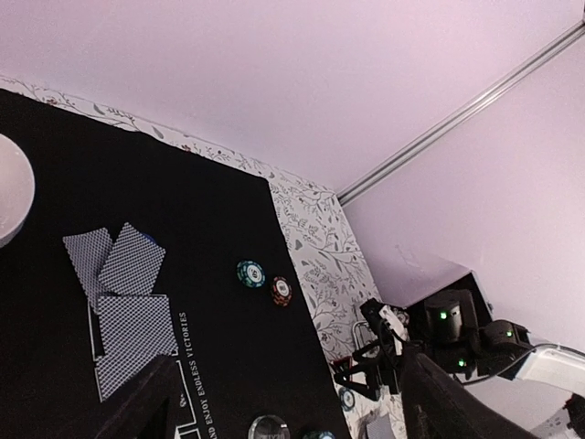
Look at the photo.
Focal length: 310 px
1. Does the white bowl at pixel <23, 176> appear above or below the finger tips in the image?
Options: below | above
above
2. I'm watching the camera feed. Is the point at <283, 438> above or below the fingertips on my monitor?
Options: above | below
below
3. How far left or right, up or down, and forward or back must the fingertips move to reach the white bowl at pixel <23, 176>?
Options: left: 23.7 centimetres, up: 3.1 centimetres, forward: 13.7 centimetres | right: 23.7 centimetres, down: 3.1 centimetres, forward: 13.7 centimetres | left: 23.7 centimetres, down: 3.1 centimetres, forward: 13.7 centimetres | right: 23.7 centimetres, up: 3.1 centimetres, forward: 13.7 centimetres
left: 23.7 centimetres, up: 3.1 centimetres, forward: 13.7 centimetres
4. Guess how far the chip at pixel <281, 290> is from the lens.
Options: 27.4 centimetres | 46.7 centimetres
46.7 centimetres
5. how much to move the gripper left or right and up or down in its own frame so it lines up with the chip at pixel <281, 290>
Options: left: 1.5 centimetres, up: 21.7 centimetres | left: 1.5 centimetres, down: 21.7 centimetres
left: 1.5 centimetres, down: 21.7 centimetres
